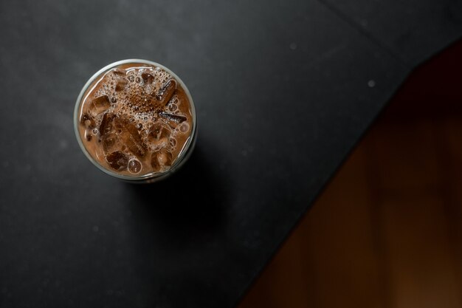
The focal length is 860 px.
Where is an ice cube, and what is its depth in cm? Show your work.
Location: (130, 136)
Opposite edges: (117, 117), (142, 156)
Size in the image = sqrt((142 - 117)^2 + (156 - 117)^2) = 46 px
Physical size ≈ 2.9 cm
Distance = focal length * physical size / size in the image = 860 * 2.9 / 46 = 54.2 cm
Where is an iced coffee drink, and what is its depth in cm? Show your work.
Location: (135, 120)
Opposite edges: (89, 82), (184, 159)
Size in the image = sqrt((184 - 89)^2 + (159 - 82)^2) = 122 px
Physical size ≈ 7.8 cm
Distance = focal length * physical size / size in the image = 860 * 7.8 / 122 = 55.0 cm
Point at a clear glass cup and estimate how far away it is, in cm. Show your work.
Location: (152, 174)
Opposite edges: (88, 80), (181, 164)
Size in the image = sqrt((181 - 88)^2 + (164 - 80)^2) = 125 px
Physical size ≈ 8.1 cm
Distance = focal length * physical size / size in the image = 860 * 8.1 / 125 = 55.7 cm
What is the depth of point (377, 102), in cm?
59.6
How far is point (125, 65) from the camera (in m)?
0.560
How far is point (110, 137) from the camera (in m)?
0.552
